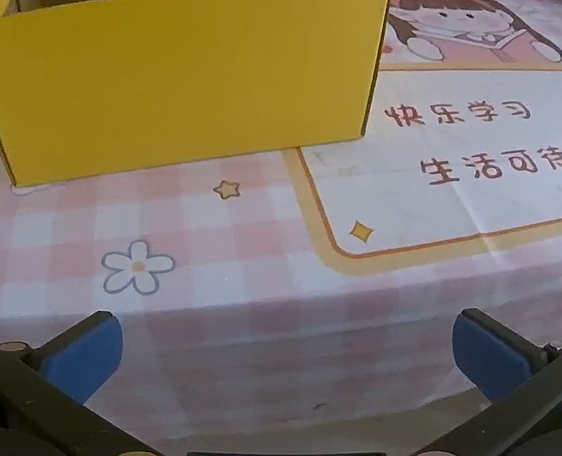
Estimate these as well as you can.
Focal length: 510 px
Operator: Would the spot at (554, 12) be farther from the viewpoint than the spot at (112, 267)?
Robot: Yep.
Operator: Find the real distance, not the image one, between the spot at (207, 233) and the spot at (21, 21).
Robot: 15.7 centimeters.
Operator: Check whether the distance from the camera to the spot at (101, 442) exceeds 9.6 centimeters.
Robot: Nope.
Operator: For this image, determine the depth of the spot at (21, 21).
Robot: 22.8 centimeters.
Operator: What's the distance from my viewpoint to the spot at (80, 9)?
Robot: 23.9 centimeters.
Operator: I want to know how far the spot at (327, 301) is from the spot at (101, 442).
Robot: 20.6 centimeters.
